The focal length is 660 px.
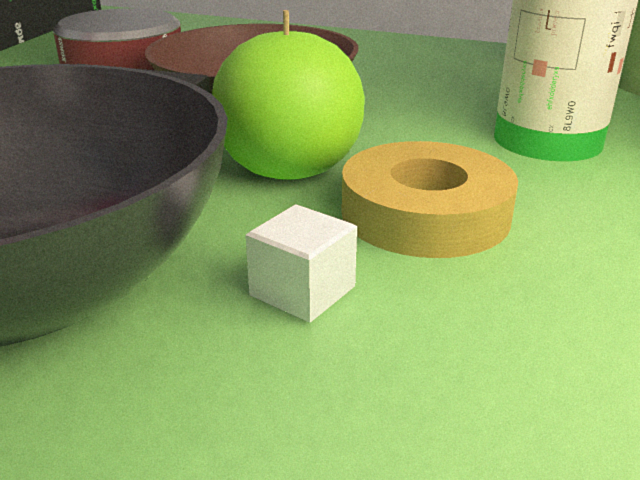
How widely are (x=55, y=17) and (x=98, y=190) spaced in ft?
1.234

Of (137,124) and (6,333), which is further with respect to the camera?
(137,124)

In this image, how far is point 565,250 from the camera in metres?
0.258

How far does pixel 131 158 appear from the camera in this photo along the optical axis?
0.900 feet

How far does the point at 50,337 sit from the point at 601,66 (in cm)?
26.5

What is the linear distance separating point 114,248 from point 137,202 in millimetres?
14

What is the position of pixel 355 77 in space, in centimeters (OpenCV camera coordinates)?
(1.6, -7.2, 29.2)

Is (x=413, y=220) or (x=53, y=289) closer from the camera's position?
(x=53, y=289)

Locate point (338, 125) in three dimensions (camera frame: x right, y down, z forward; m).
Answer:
(0.008, -0.049, 0.283)

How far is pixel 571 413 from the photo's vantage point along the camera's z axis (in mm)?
183

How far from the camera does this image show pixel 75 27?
1.428 ft

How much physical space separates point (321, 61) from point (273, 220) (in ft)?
0.293

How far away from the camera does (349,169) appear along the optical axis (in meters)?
0.278

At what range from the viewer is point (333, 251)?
21.4cm

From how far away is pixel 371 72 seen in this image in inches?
18.43

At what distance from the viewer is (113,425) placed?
0.179 m

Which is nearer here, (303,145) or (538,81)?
(303,145)

